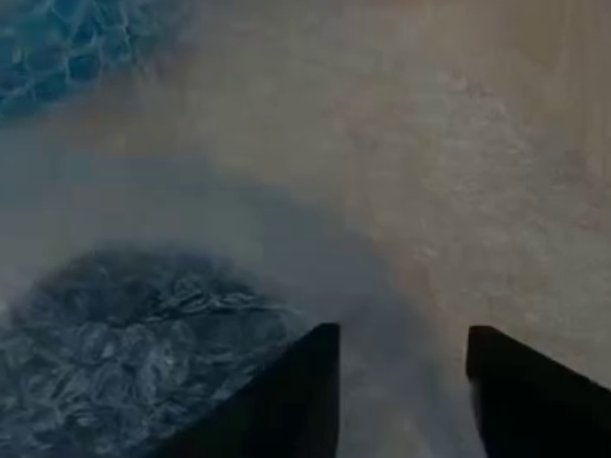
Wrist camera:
Is the spot at pixel column 40, row 225 less than 200 mm from the camera? (yes/no) -> No.
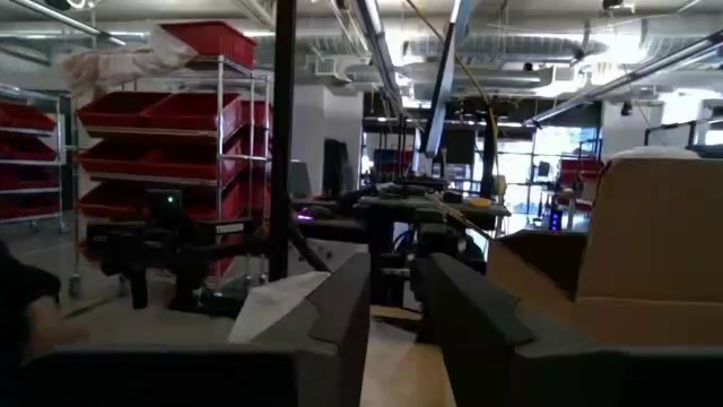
Is the spot at pixel column 486, row 306 less than 30 mm from the camera? (yes/no) -> No.
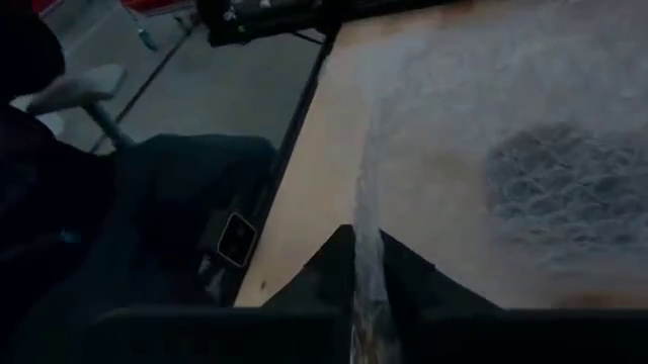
Is the spot at pixel column 406, row 296 less than 100 mm from the camera? (yes/no) -> Yes.
